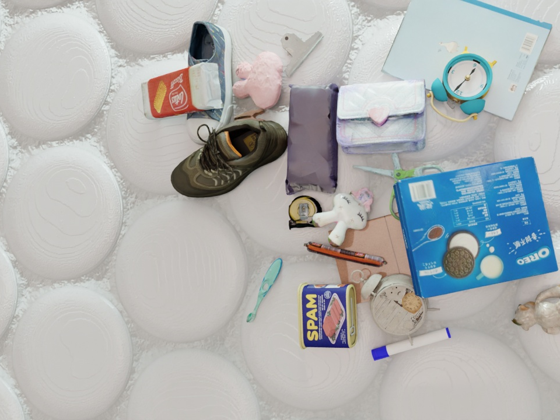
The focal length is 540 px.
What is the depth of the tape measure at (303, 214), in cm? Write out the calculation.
Edge pixels: (288, 211), (322, 211)
Physical size parallel to the image plane ≈ 6.2 cm
Size in pixels = 322 - 288 = 34 px
Depth = focal length * physical size / size in pixels = 540 * 6.2 / 34 = 98.5 cm
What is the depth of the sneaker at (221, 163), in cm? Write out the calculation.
Edge pixels: (178, 192), (277, 123)
Physical size parallel to the image plane ≈ 21.8 cm
Size in pixels = sqrt((277 - 178)^2 + (192 - 123)^2) = 121 px
Depth = focal length * physical size / size in pixels = 540 * 21.8 / 121 = 97.3 cm
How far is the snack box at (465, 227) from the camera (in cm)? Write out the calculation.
Edge pixels: (403, 240), (545, 212)
Physical size parallel to the image plane ≈ 24.0 cm
Size in pixels = sqrt((545 - 403)^2 + (240 - 212)^2) = 145 px
Depth = focal length * physical size / size in pixels = 540 * 24.0 / 145 = 89.4 cm
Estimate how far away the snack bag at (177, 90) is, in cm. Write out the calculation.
Edge pixels: (142, 97), (220, 84)
Physical size parallel to the image plane ≈ 14.3 cm
Size in pixels = sqrt((220 - 142)^2 + (97 - 84)^2) = 79 px
Depth = focal length * physical size / size in pixels = 540 * 14.3 / 79 = 97.7 cm
